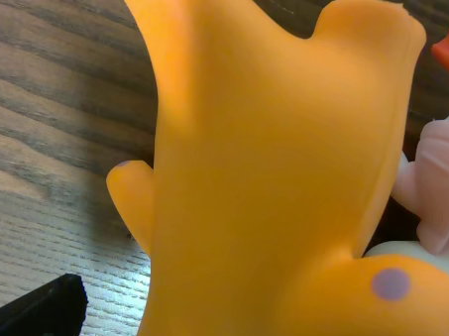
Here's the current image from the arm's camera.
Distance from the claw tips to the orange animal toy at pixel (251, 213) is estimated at 0.04m.
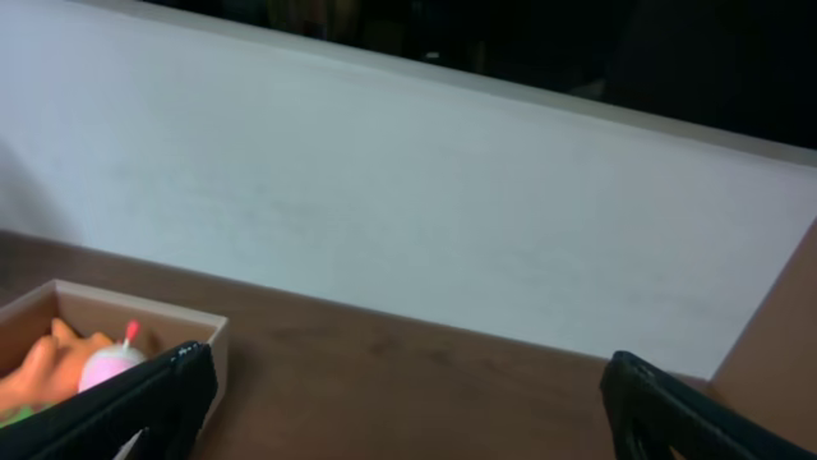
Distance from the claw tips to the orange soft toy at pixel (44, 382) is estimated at 0.43m.
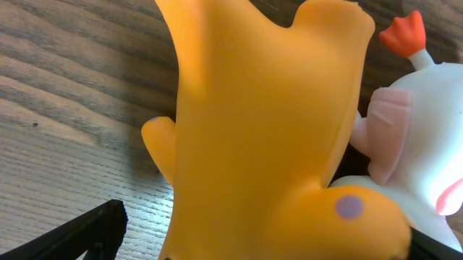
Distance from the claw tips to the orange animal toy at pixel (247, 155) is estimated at 0.03m.
